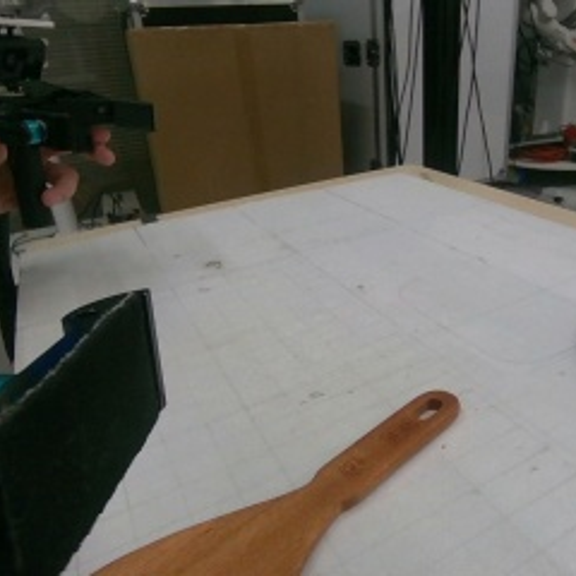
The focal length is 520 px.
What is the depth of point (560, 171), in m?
2.934
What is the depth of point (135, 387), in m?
0.082
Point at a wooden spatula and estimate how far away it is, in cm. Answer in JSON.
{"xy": [260, 541], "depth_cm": 21.6}
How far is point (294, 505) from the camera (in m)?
0.231
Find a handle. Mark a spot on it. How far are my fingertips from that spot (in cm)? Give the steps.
Where the fingertips would meet: pixel (391, 317), depth ≈ 11.2 cm
Handle: pixel (370, 462), depth ≈ 24.9 cm
Forward = object depth − fingertip depth = 24.9 − 11.2 = 13.7 cm
Right of the fingertips ≈ 0.1 cm
Down from the fingertips ≈ 7.7 cm
Total distance = √(forward² + right² + down²) = √(13.7² + 0.1² + 7.7²) = 15.7 cm
